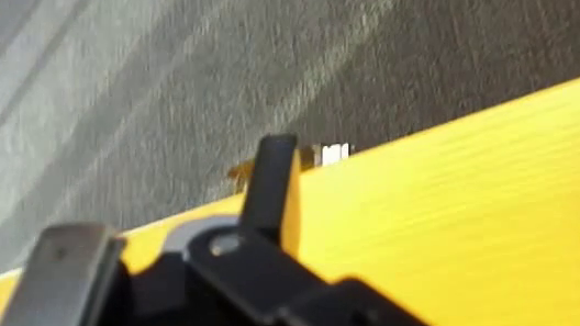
dist the spot at (x=154, y=193) to the spot at (x=512, y=74) (centimetres): 85
line length the spot at (x=204, y=312) to the spot at (x=404, y=293) (centimetres): 34
sensor-to-spot at (x=578, y=222) distance (centimetres): 38
Euclidean distance the spot at (x=578, y=222) to the spot at (x=156, y=182) (centimetres): 143
